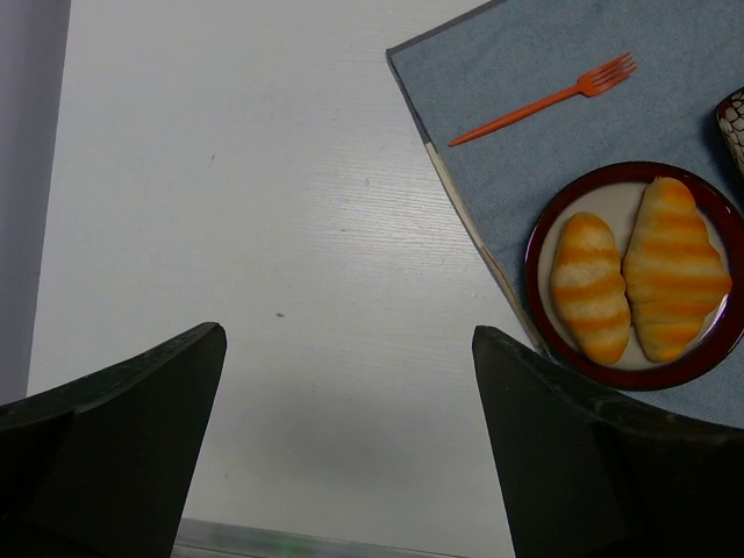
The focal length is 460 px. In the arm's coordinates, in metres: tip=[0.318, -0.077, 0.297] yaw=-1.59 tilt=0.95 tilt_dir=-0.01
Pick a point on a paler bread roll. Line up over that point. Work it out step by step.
Paler bread roll: at (587, 284)
Where the gripper would land: (366, 321)
Error right in the image: about 0.187 m
Error up in the image: about 0.033 m
Image right, in the arm's axes = (cos(yaw), sin(yaw)) = (cos(-1.59), sin(-1.59)) = (-0.019, -1.000)
Image up, in the arm's axes = (-sin(yaw), cos(yaw)) = (1.000, -0.019)
Move = error right * image right + error up * image up = 0.187 * (-0.019, -1.000) + 0.033 * (1.000, -0.019) = (0.029, -0.188) m
Target = tip + move = (0.318, -0.077) + (0.029, -0.188) = (0.347, -0.265) m
Length of the move = sqrt(0.029^2 + (-0.188)^2) = 0.190 m
Already lined up (within 0.02 m)? 0.190 >= 0.02, so no
